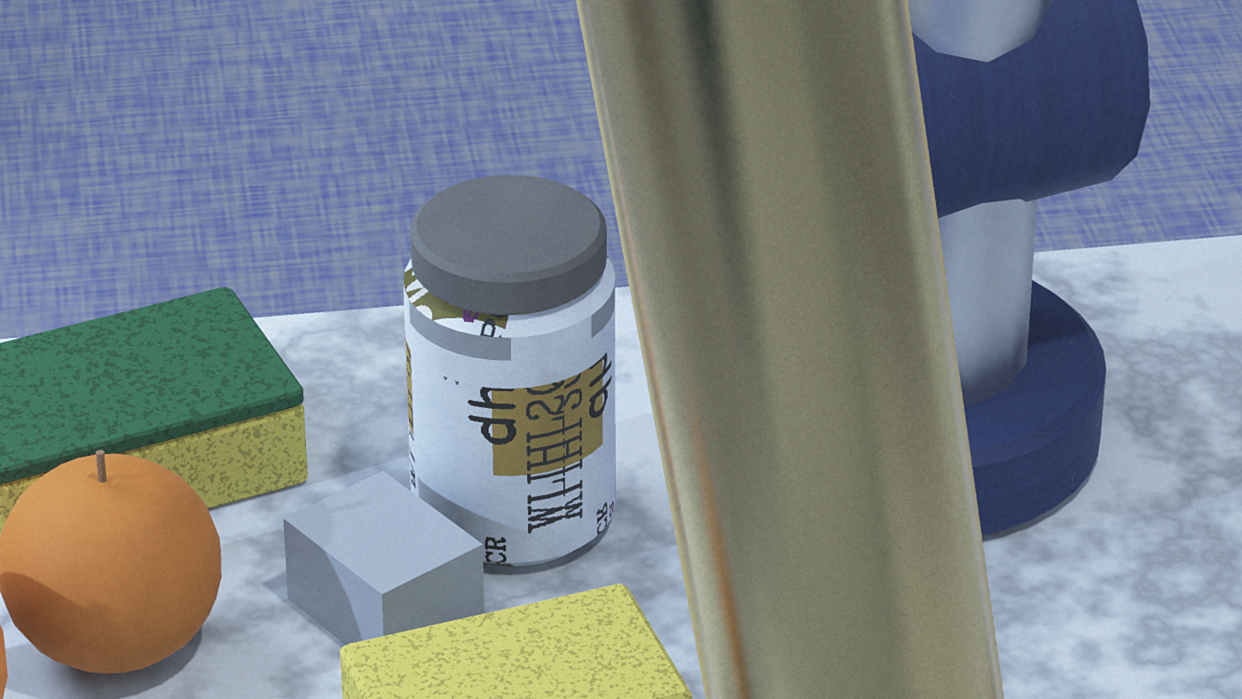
camera range to the point at (539,357)	1.23 meters
camera-nearest of the point at (71,235) and the block at (381,562)	the block at (381,562)
depth at the point at (465,223)	1.24 meters
range to the jar at (513,365)	1.23 meters
the point at (241,295) compared to the point at (399,680), nearer	the point at (399,680)
the point at (1006,648) distance from viewpoint	1.24 meters
